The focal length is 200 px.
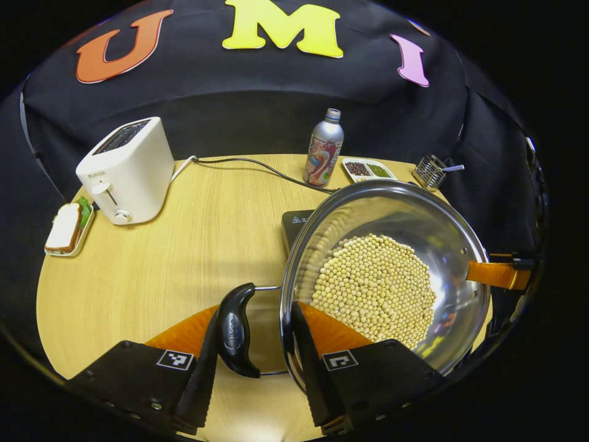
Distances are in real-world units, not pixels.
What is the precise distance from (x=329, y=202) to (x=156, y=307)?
27.1 cm

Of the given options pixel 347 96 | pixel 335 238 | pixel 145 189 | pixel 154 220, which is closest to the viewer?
pixel 335 238

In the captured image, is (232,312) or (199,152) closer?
(232,312)

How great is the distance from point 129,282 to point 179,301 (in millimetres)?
99

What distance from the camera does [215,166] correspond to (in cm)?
42.8

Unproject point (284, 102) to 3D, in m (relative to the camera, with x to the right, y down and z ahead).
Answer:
(-0.013, -0.366, 0.447)

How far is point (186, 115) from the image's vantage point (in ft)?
1.280

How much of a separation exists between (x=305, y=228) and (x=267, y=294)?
0.148m

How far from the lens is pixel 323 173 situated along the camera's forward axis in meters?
0.374

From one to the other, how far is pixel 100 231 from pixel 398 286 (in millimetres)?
519

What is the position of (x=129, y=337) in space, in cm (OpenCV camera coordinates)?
(-22.0, 18.9, 15.1)

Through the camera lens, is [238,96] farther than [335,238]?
Yes

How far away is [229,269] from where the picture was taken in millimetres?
264

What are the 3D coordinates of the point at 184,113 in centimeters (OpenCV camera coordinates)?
(-27.2, -32.6, 38.4)

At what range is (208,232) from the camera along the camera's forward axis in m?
0.300

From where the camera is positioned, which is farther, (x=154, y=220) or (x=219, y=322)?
(x=154, y=220)

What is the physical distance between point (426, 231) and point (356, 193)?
137 millimetres

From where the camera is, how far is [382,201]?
0.208 m

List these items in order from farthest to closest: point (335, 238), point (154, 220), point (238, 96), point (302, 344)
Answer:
point (238, 96), point (154, 220), point (335, 238), point (302, 344)

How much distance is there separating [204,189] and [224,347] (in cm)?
35.0

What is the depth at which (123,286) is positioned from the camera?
0.657 feet

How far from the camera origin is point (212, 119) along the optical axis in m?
0.427

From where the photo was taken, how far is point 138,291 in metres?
0.205
